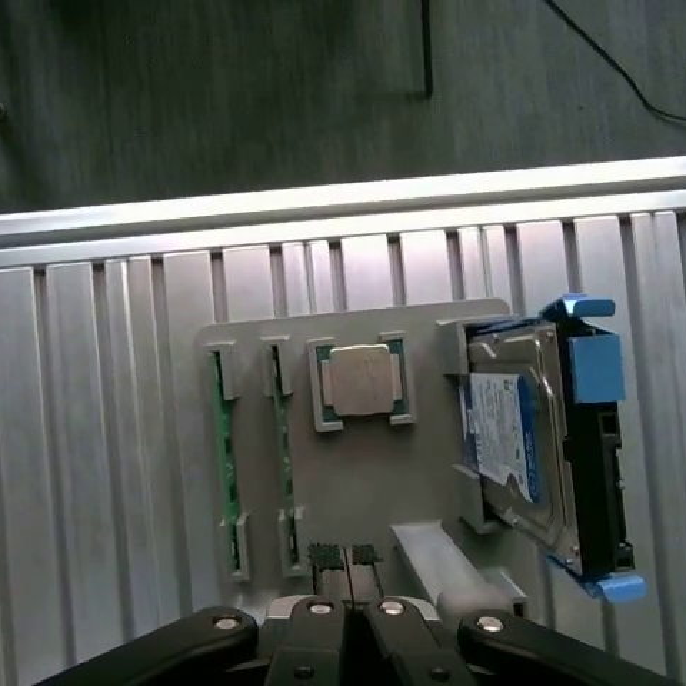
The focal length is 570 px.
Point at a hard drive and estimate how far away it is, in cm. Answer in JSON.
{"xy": [540, 392], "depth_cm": 23.8}
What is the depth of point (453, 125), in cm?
124.4
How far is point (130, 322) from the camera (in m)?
0.376
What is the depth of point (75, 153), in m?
1.218
